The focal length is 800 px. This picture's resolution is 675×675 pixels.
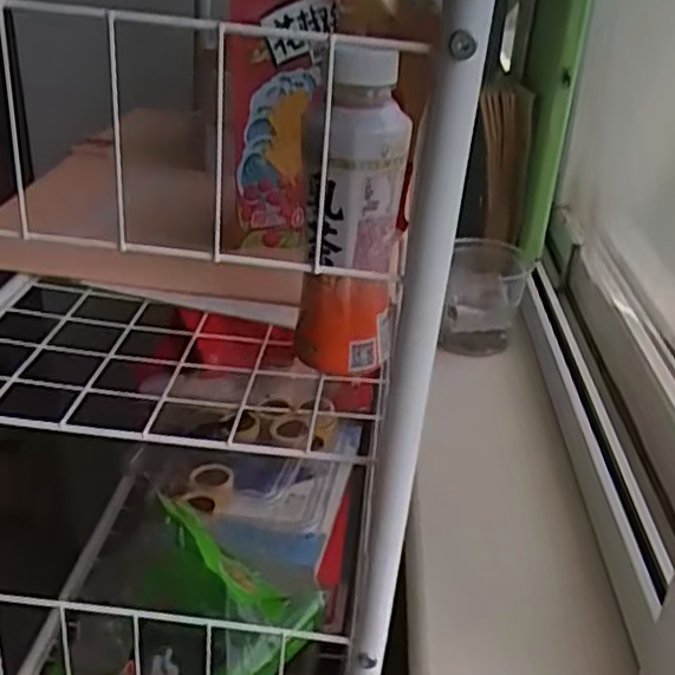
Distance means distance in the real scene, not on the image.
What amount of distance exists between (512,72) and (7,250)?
0.712 meters

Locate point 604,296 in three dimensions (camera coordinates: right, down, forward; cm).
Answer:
(28.4, -4.4, 84.5)

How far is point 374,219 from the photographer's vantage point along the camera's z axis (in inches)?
16.75

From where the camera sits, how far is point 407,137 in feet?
1.307

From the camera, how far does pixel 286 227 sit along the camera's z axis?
59.2 cm

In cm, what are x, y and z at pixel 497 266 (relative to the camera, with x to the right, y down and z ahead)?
(18.3, -8.1, 91.1)

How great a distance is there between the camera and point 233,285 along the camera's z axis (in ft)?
1.711

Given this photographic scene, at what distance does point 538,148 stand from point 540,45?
4.79 inches

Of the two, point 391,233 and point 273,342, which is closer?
point 391,233

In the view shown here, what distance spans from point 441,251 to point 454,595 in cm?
38.7

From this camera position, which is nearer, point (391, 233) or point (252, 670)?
point (391, 233)

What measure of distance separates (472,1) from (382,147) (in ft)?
0.414

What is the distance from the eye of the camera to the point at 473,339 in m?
0.865

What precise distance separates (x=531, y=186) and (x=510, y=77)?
0.542ft

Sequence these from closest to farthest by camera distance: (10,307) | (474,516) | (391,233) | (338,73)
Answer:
(338,73) → (391,233) → (10,307) → (474,516)

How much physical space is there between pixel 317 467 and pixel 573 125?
1.759ft

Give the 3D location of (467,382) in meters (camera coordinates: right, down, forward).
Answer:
(0.138, 0.048, 0.847)

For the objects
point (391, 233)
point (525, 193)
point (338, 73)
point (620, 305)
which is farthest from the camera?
point (525, 193)

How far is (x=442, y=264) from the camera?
33.3 centimetres

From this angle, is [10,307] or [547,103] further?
[547,103]

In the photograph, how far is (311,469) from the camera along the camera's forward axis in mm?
741

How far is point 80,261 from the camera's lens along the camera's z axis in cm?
51.1

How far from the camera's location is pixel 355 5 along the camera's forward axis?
51.8 cm
